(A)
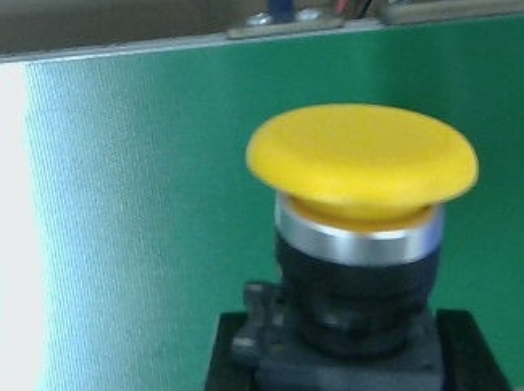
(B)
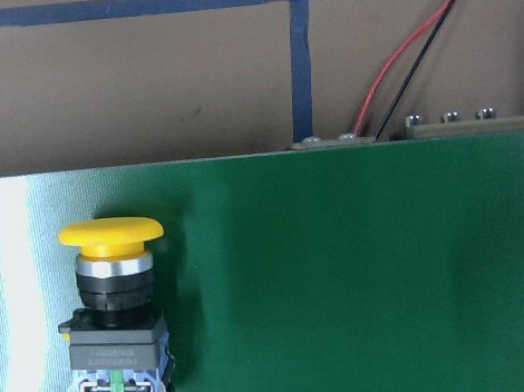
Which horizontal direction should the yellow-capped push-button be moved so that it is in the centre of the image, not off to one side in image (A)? left
